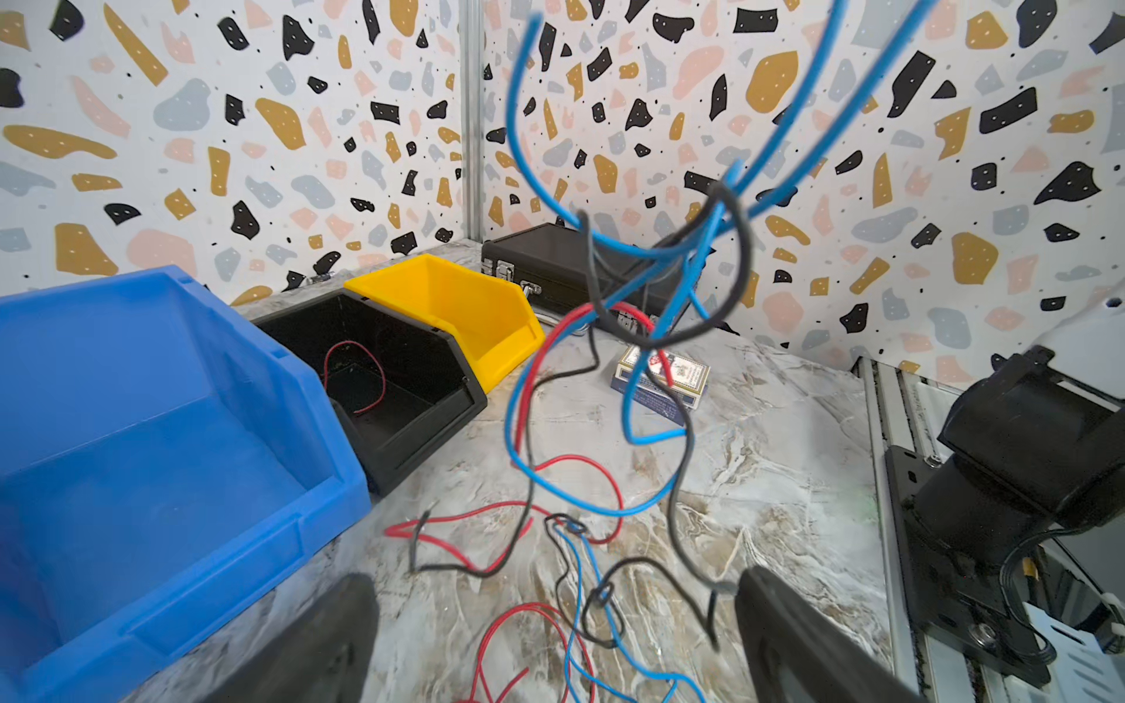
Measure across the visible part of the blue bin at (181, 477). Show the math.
Physical span ≈ 24.4 cm
Edges: (185, 273), (185, 652)
Span in pixels = 652 − 273 = 379 px
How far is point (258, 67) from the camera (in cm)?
46.2
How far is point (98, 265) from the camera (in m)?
0.405
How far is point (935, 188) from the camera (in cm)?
47.0
